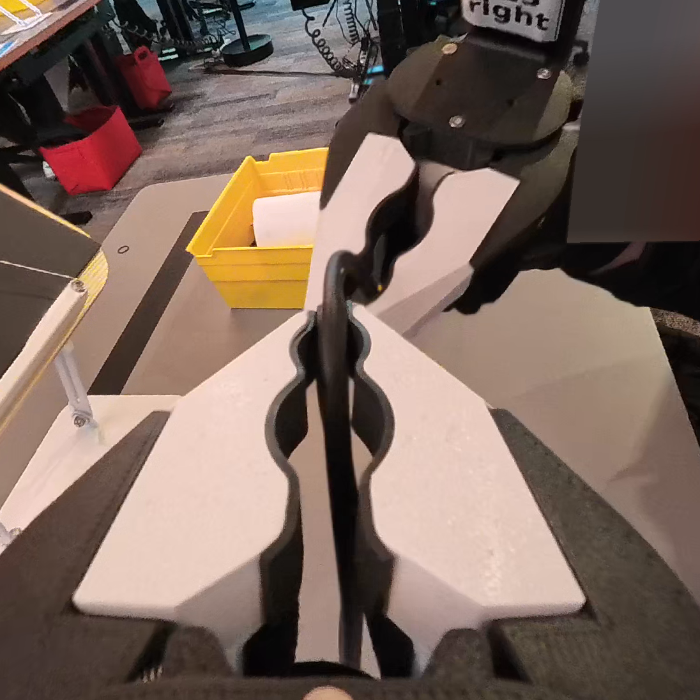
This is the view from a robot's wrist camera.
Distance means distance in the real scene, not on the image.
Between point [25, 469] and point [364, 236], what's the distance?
~51.6cm
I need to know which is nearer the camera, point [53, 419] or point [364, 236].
Pretty sure it's point [364, 236].
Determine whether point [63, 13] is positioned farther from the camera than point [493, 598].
Yes
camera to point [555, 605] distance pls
About 6.3cm from the camera.
